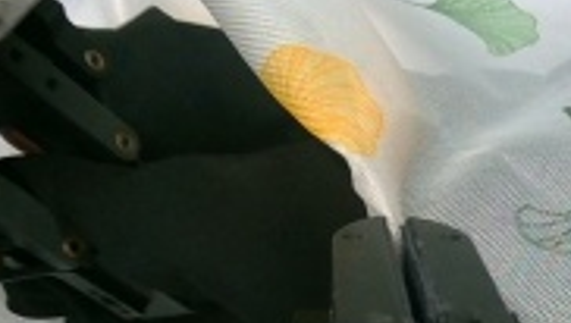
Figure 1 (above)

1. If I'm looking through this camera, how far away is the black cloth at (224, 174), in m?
0.176
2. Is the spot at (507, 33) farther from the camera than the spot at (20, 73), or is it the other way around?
spot at (507, 33)
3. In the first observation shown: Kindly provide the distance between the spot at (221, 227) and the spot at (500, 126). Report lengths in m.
0.128
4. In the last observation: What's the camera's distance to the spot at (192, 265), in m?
0.166
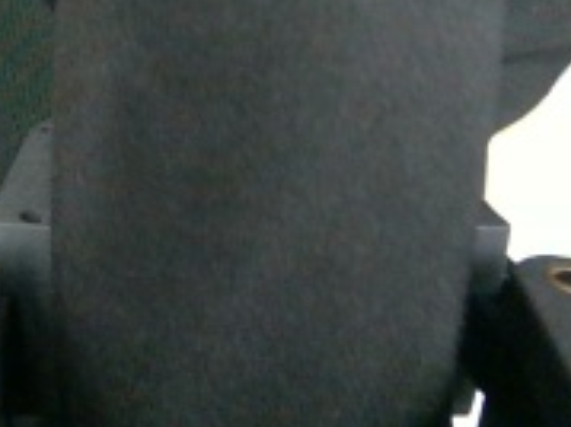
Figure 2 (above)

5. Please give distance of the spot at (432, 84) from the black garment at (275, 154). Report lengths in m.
0.016
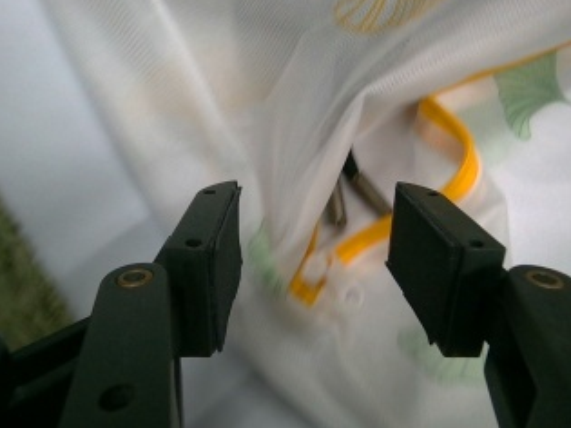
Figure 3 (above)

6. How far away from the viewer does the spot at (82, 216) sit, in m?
0.126
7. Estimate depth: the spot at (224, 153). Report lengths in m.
0.136
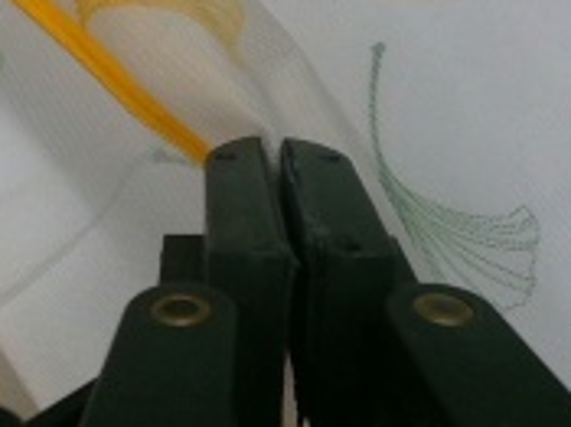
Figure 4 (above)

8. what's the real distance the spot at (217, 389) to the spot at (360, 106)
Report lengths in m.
0.101
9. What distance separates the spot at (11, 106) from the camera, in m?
0.134
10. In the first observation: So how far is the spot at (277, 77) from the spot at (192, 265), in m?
0.055
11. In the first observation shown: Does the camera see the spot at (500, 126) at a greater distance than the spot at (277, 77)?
yes
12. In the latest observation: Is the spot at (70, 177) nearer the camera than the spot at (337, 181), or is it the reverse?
spot at (337, 181)
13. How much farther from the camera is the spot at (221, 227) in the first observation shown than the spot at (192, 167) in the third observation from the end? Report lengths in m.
0.107
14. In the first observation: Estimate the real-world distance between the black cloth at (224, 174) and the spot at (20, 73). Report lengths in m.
0.052
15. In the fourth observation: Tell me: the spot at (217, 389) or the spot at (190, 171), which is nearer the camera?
spot at (217, 389)
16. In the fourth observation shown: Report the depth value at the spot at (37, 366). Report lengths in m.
0.115
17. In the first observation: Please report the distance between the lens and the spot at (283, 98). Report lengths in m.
0.182
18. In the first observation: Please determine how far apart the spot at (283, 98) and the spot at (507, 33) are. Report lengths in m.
0.144
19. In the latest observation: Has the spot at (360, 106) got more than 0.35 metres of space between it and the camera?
no
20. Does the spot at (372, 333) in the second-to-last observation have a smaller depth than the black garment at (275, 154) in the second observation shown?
no
